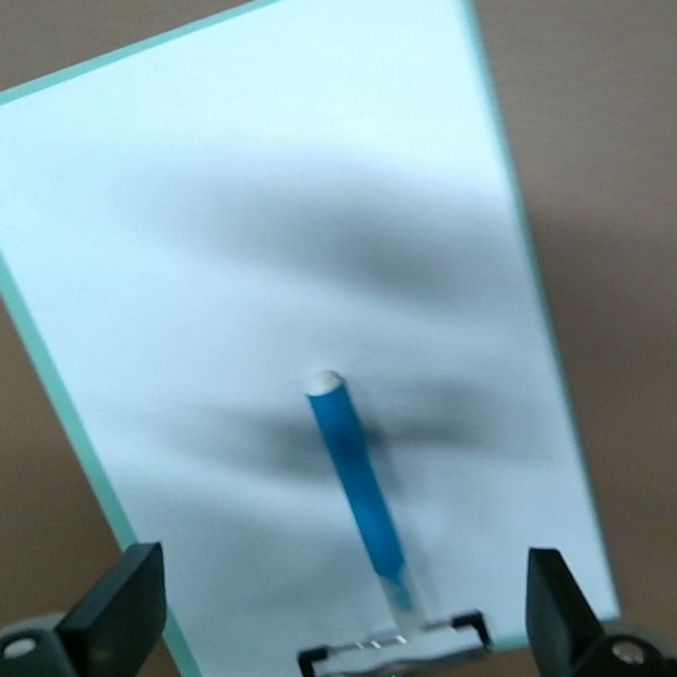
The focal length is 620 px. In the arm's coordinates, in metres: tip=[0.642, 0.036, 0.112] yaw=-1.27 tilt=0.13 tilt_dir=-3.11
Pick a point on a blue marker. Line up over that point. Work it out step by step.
Blue marker: at (340, 427)
Going straight down, the gripper lands at: (373, 411)
Offset right in the image ~ -0.014 m
Offset up in the image ~ -0.002 m
Image right, in the arm's axes = (cos(yaw), sin(yaw)) = (cos(-1.27), sin(-1.27)) = (0.296, -0.955)
Image up, in the arm's axes = (-sin(yaw), cos(yaw)) = (0.955, 0.296)
Move = offset right * image right + offset up * image up = -0.014 * (0.296, -0.955) + (-0.002) * (0.955, 0.296) = (-0.006, 0.013) m
New position = tip + move = (0.642, 0.036) + (-0.006, 0.013) = (0.636, 0.049) m
Length of the move = sqrt((-0.006)**2 + 0.013**2) = 0.014 m
Already lined up (within 0.02 m)? 0.014 < 0.02, so yes
